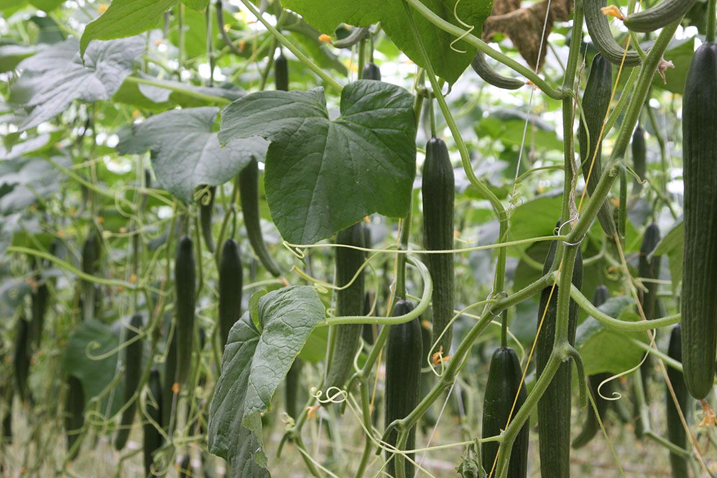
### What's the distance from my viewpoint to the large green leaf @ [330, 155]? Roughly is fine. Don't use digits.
Five feet

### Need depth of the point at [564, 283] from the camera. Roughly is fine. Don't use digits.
Four feet

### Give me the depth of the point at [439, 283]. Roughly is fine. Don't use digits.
Five feet

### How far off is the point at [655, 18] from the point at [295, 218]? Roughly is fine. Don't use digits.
Two feet

